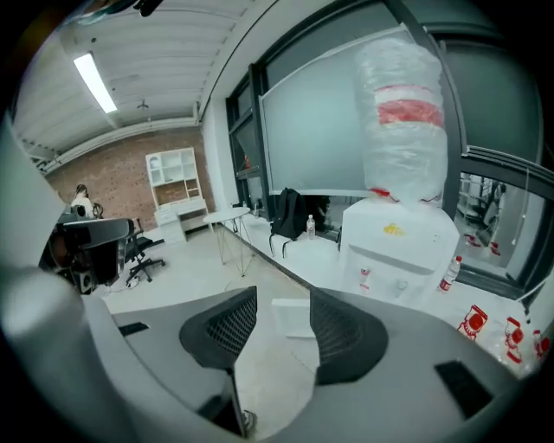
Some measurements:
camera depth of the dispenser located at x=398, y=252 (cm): 27.2
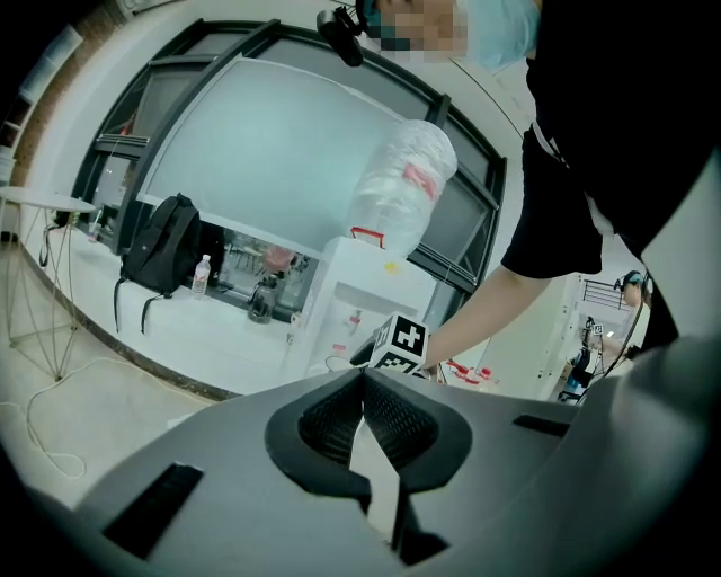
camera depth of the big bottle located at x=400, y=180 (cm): 44.7
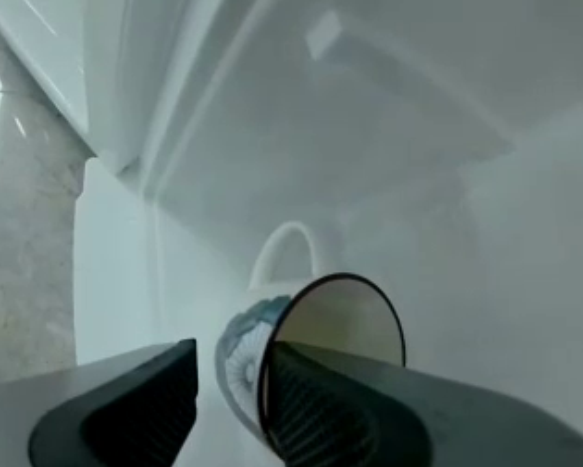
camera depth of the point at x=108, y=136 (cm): 14.2
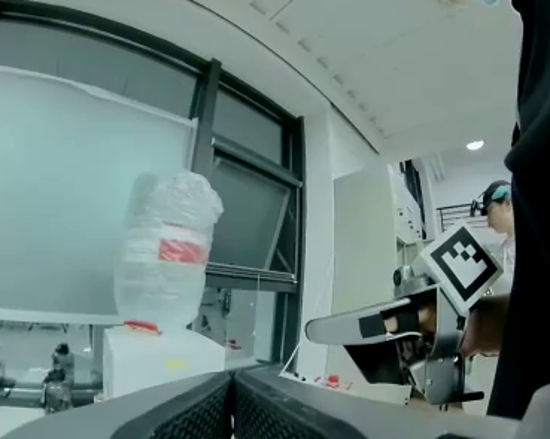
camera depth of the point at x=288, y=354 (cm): 161.0
